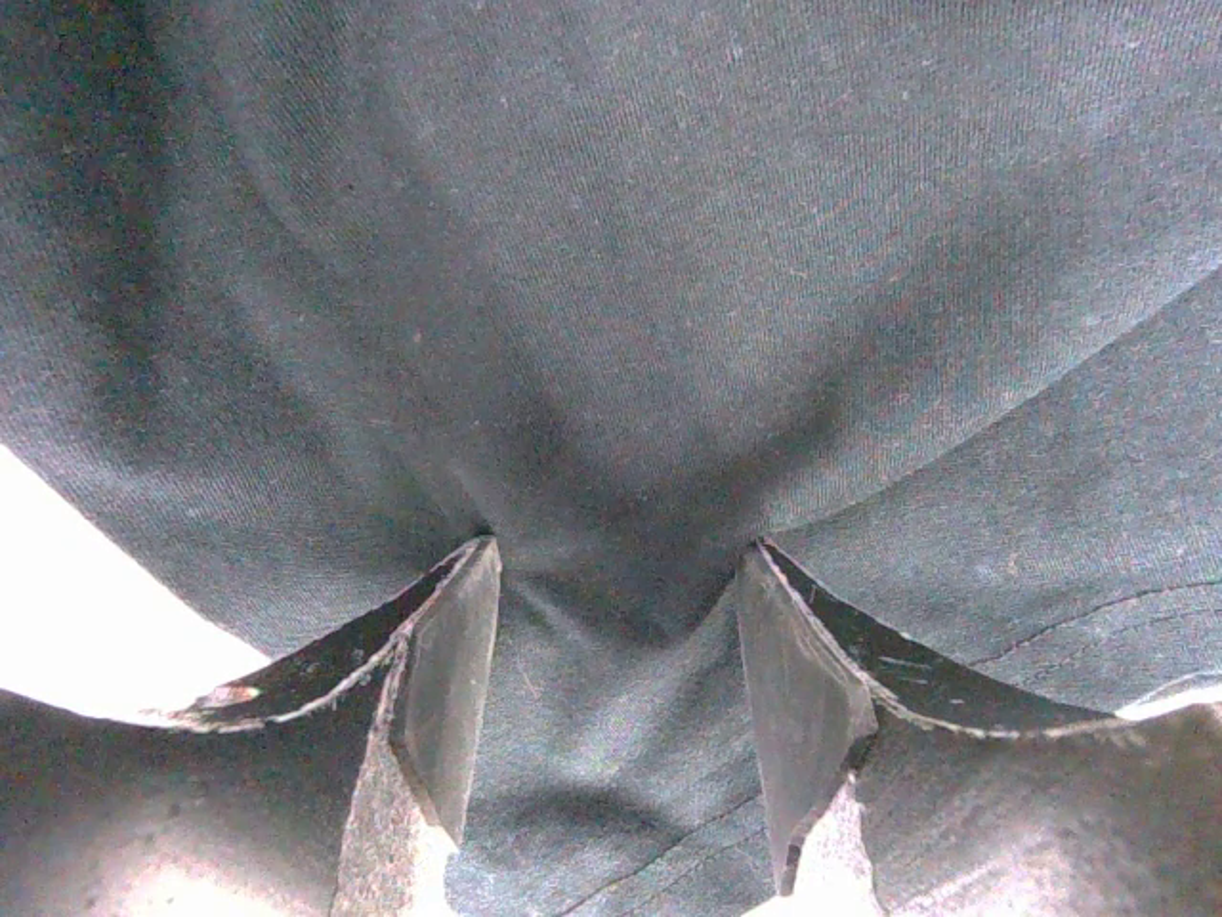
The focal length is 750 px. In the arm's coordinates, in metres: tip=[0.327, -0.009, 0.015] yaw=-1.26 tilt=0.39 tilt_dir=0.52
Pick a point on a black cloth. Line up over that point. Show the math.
Black cloth: pixel (621, 287)
Spot straight below the gripper: (613, 554)
Error right in the image: about 0.002 m
Error up in the image: about 0.056 m
Image right, in the arm's axes = (cos(yaw), sin(yaw)) = (cos(-1.26), sin(-1.26)) = (0.306, -0.952)
Image up, in the arm's axes = (-sin(yaw), cos(yaw)) = (0.952, 0.306)
Move = error right * image right + error up * image up = 0.002 * (0.306, -0.952) + 0.056 * (0.952, 0.306) = (0.054, 0.015) m
New position = tip + move = (0.327, -0.009) + (0.054, 0.015) = (0.381, 0.006) m
Distance to move = sqrt(0.054^2 + 0.015^2) = 0.056 m
Lined up already (within 0.02 m)? 0.056 >= 0.02, so no
